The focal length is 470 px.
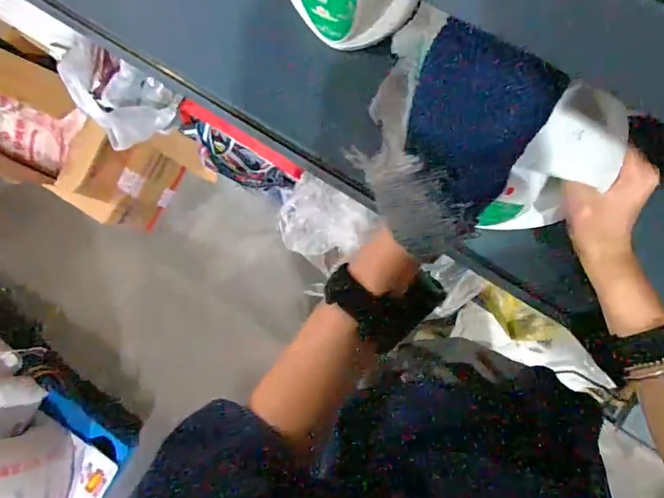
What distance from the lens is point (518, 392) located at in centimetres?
29.3

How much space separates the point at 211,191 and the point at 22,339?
710 millimetres

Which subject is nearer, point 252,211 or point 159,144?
point 159,144

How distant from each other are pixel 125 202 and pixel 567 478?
1404 millimetres

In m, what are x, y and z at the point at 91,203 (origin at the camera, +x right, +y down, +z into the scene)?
(-0.669, -0.125, 1.363)

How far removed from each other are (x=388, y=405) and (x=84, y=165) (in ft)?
4.17

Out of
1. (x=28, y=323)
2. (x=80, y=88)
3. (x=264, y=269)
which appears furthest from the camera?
(x=264, y=269)

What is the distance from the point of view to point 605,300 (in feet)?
1.21

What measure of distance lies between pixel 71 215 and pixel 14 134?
379mm

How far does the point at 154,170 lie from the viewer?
4.776 ft

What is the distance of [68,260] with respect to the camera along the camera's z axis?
5.298 feet

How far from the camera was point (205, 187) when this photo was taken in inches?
61.49

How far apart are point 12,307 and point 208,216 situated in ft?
2.07

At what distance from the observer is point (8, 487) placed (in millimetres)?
1113

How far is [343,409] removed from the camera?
0.30 meters

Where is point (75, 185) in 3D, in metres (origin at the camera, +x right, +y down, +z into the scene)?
(-0.682, -0.169, 1.308)

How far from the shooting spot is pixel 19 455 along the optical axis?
3.915 feet

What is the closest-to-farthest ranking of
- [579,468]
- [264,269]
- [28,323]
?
[579,468]
[28,323]
[264,269]

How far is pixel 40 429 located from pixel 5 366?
0.643 feet

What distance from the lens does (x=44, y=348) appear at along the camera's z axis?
149.5 cm

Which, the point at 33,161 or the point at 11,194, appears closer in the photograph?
the point at 33,161

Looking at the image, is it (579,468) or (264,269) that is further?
(264,269)

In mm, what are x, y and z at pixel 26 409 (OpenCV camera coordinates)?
(-833, 446, 1322)
